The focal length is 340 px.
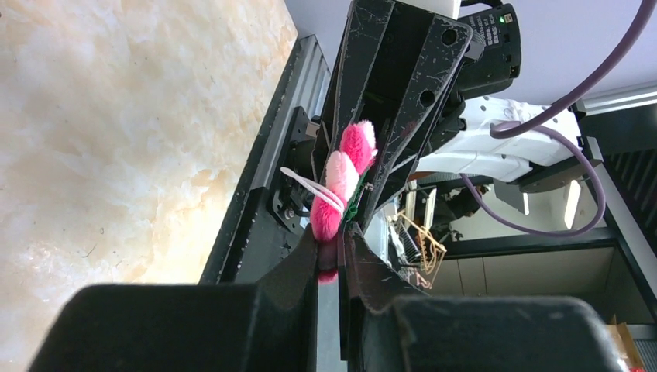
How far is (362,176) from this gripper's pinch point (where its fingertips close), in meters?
0.028

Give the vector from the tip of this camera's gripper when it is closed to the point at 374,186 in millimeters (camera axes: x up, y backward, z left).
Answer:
(19, -11, -19)

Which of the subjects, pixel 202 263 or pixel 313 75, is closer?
pixel 202 263

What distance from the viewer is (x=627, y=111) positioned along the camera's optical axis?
78.1 cm

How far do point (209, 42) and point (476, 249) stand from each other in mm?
4353

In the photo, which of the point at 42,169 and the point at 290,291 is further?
the point at 42,169

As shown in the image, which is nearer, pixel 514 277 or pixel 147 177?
pixel 147 177

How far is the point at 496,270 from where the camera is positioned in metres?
4.169

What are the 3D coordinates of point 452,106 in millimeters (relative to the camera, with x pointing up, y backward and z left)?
(71, -297, -105)

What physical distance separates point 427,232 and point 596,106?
284.8 centimetres

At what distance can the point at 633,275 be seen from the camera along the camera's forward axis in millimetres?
3586

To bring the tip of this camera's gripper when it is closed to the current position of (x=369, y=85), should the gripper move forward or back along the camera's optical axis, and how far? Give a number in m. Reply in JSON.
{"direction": "forward", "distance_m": 0.046}

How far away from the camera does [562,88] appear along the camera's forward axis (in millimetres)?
686

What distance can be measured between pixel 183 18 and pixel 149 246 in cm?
21.1

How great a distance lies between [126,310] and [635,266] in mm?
4898

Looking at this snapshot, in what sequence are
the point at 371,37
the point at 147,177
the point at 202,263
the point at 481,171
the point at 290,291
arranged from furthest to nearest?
the point at 481,171
the point at 202,263
the point at 147,177
the point at 371,37
the point at 290,291

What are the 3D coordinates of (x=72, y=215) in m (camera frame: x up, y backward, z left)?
(-0.017, -0.195, 0.154)

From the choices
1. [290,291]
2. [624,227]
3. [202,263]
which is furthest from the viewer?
[624,227]

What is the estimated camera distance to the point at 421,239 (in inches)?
134.64

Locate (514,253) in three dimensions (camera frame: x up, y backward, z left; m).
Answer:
(-0.827, -4.063, -2.209)

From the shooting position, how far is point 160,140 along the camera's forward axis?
0.265m

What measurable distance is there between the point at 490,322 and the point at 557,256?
4860 mm

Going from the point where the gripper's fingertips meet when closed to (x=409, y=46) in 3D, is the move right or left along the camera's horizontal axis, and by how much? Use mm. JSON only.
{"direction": "right", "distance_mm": 42}

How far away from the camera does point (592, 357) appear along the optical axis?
1.21 inches

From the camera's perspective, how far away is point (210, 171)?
31.6 cm

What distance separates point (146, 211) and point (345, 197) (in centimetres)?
18.7

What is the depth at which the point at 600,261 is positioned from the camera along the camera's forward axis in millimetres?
3919
